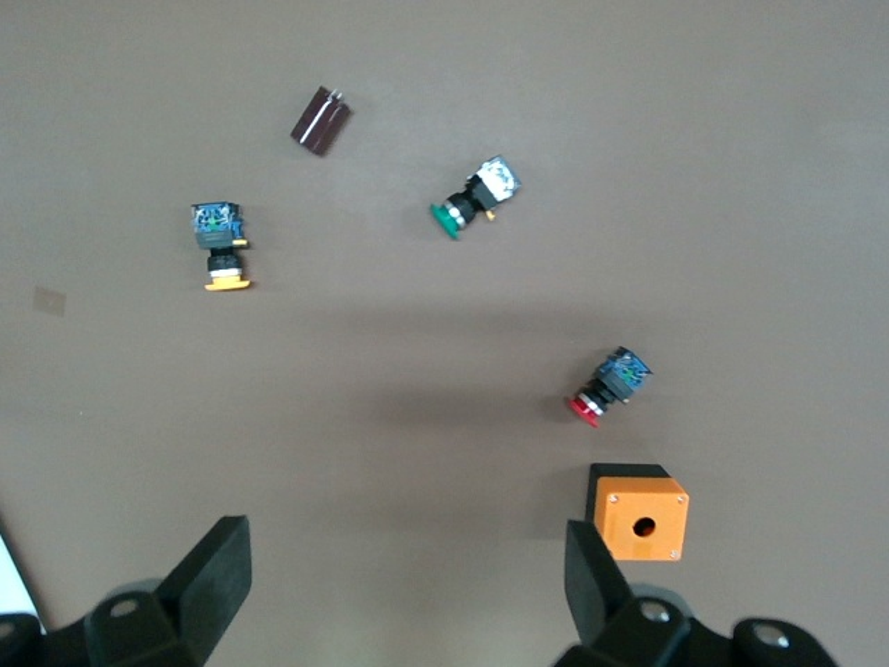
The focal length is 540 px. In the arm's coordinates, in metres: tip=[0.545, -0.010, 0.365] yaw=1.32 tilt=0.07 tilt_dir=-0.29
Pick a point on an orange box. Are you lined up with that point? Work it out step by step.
Orange box: at (636, 506)
Going straight down, the gripper lands at: (434, 327)
Offset right in the image ≈ 0.189 m
Offset up in the image ≈ -0.165 m
Image right, in the arm's axes = (cos(yaw), sin(yaw)) = (cos(1.32), sin(1.32)) = (0.248, 0.969)
Image up, in the arm's axes = (-sin(yaw), cos(yaw)) = (-0.969, 0.248)
Move = offset right × image right + offset up × image up = 0.189 × (0.248, 0.969) + (-0.165) × (-0.969, 0.248) = (0.207, 0.142) m
New position = tip + move = (0.545, -0.010) + (0.207, 0.142) = (0.752, 0.132) m
Length of the move = √(0.207² + 0.142²) = 0.251 m
Lined up (within 0.02 m)? 0.251 ≥ 0.02, so no
